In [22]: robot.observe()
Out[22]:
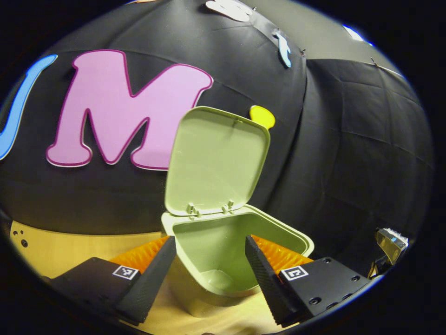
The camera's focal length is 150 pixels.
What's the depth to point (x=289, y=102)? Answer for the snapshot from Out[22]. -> 0.597m
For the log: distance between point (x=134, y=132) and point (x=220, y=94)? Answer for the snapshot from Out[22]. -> 0.251m
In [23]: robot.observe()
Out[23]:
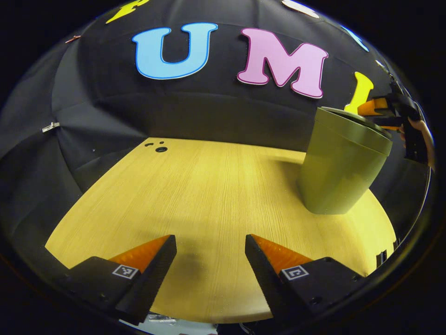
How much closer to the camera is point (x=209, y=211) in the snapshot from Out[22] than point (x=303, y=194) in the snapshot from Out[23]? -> 0.147m
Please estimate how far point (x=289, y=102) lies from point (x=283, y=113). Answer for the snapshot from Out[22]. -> 0.101m
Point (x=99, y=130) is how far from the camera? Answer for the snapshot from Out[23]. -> 0.521m
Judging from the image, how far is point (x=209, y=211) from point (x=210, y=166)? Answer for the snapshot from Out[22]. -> 0.091m
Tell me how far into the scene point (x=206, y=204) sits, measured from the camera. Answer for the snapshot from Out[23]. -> 0.365m
